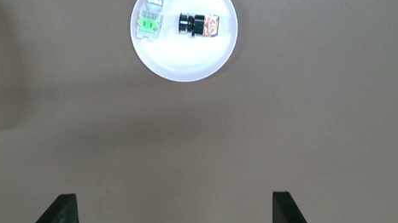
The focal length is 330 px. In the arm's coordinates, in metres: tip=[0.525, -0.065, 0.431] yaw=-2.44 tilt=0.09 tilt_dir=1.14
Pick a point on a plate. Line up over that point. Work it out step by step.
Plate: pixel (185, 64)
Where the gripper would land: (208, 75)
Error right in the image ≈ -0.040 m
Error up in the image ≈ 0.017 m
Image right, in the arm's axes = (cos(yaw), sin(yaw)) = (cos(-2.44), sin(-2.44)) = (-0.764, -0.645)
Image up, in the arm's axes = (-sin(yaw), cos(yaw)) = (0.645, -0.764)
Move = error right × image right + error up × image up = -0.040 × (-0.764, -0.645) + 0.017 × (0.645, -0.764) = (0.042, 0.013) m
Target = tip + move = (0.525, -0.065) + (0.042, 0.013) = (0.567, -0.052) m
Length of the move = √(0.042² + 0.013²) = 0.044 m
Already lined up (within 0.02 m)? 0.044 ≥ 0.02, so no
